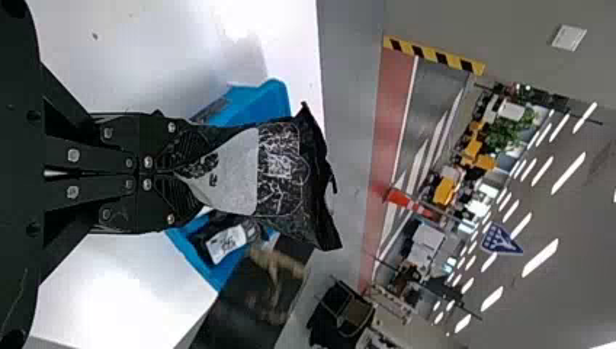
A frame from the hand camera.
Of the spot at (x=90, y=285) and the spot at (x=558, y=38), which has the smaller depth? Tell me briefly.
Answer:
The spot at (x=90, y=285) sits closer.
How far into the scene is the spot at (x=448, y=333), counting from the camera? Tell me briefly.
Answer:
Roughly 6.27 m.
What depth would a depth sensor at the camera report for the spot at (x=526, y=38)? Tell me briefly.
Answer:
Looks like 1.90 m.
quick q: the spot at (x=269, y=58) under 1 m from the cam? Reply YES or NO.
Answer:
YES
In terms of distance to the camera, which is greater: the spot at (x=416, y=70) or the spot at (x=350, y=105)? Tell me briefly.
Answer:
The spot at (x=416, y=70) is farther.
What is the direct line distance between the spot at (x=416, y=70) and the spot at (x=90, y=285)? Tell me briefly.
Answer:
Roughly 3.70 m in a straight line.
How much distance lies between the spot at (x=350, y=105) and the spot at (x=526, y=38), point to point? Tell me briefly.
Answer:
I get 1.23 m.
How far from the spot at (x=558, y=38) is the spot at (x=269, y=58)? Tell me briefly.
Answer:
Around 2.09 m.
